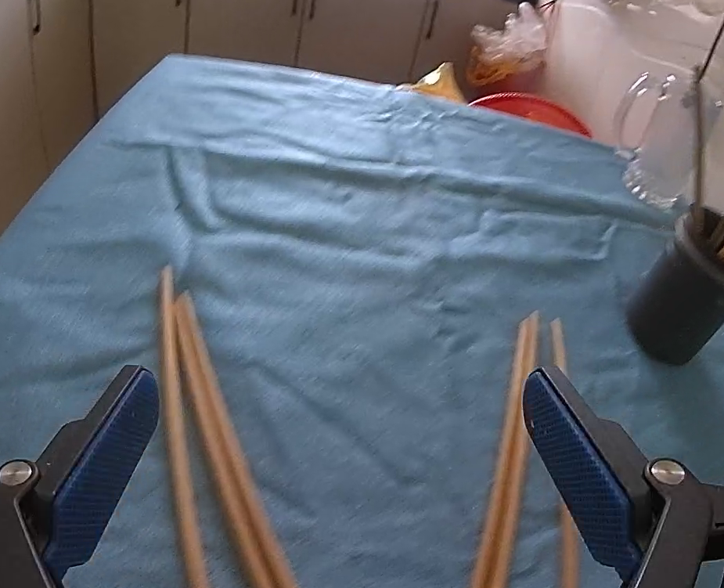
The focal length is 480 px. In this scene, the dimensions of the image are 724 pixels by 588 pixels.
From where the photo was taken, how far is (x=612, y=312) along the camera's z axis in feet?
1.141

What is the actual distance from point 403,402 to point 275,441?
0.073m

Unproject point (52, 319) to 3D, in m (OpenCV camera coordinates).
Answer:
(-0.174, 0.019, 0.233)

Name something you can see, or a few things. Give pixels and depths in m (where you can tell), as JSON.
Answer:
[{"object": "red basin", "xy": [534, 111]}, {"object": "dark utensil cup", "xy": [694, 299], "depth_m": 0.279}]

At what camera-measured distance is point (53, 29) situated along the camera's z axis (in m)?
1.015

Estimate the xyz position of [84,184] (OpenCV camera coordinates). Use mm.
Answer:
(-211, -79, 317)

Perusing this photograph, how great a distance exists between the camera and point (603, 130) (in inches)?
36.07

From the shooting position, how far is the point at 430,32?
1.309 meters

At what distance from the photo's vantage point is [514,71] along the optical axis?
1.171 metres

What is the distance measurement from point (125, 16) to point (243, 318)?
147.5cm

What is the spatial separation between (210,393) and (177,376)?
0.066ft

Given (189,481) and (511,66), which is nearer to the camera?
(189,481)

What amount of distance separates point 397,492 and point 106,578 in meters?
0.139

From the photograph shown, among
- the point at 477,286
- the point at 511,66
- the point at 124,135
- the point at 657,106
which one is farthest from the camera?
the point at 511,66

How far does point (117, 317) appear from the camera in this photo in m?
0.248

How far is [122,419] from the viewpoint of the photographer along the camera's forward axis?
0.092 m

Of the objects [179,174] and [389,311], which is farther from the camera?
[179,174]

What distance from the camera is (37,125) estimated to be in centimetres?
109.8
